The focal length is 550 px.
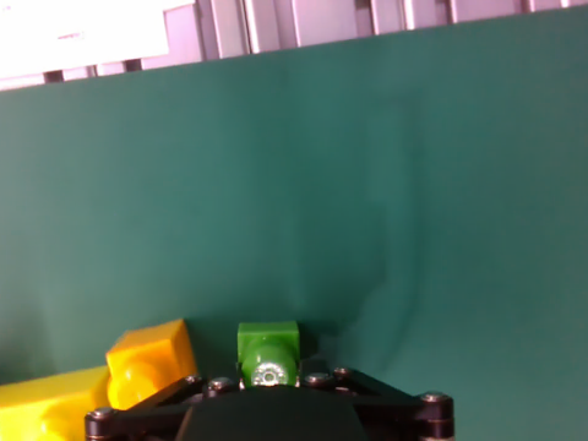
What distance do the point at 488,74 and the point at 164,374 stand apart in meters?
0.216

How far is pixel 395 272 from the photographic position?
0.966ft

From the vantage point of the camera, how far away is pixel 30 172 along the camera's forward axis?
0.282m

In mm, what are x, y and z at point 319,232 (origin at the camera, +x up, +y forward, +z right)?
(-6, 291, 13)

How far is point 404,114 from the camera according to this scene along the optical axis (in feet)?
0.943

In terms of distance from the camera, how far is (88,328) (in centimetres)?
29.0

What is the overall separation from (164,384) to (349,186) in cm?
13.3

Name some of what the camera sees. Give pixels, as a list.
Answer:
- green block (268, 353)

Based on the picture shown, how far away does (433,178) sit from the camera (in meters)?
0.291

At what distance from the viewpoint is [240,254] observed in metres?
0.290

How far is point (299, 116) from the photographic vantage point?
0.285 meters

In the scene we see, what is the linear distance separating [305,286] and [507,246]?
108 mm

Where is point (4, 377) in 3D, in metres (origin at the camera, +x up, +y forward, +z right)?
(-0.084, 0.291, -0.155)

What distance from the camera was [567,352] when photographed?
302mm

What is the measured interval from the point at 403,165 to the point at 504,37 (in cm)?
8.1
